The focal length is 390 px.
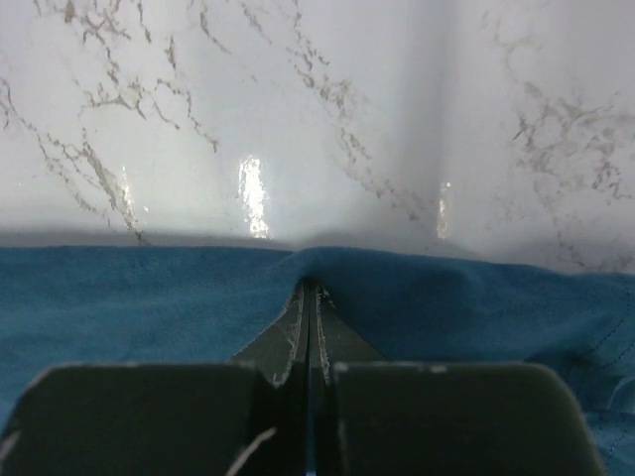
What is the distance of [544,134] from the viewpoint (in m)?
0.12

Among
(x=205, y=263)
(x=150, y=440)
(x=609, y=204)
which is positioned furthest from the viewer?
(x=205, y=263)

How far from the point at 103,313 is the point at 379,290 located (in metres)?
0.12

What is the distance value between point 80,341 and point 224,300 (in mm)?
72

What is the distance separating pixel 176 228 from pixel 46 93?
71mm

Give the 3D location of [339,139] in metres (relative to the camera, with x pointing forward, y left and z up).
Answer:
(0.133, -0.008, 0.034)

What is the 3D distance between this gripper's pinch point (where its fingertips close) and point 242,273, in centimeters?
2.8

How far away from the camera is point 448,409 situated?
0.03m

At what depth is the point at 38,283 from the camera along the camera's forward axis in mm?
167

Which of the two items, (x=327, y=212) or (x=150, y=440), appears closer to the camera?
(x=150, y=440)

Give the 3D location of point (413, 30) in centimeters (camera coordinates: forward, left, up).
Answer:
(11.8, -3.0, 6.4)

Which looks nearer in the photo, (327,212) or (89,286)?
(327,212)

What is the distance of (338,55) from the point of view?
124 millimetres

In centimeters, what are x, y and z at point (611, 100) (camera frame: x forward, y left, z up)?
(11.4, -8.8, 4.1)

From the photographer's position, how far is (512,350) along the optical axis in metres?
0.14

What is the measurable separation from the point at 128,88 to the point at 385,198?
0.335 feet

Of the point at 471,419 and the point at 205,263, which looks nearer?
the point at 471,419

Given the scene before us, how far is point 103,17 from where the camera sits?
0.14m

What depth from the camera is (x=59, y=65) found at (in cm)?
14.4

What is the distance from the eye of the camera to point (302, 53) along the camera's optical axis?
126 mm

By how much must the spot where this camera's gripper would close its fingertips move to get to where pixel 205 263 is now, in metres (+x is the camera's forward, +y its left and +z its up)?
(0.004, 0.041, 0.011)

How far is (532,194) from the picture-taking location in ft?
0.42

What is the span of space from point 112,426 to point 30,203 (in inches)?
6.94

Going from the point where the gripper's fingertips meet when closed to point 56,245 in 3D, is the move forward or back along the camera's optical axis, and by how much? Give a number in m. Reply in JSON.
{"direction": "forward", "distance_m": 0.022}

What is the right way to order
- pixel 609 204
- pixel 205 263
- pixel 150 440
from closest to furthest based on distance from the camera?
pixel 150 440 → pixel 609 204 → pixel 205 263

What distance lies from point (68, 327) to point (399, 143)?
159mm

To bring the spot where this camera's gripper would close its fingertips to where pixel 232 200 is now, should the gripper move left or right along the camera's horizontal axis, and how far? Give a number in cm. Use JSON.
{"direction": "left", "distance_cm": 3.0}
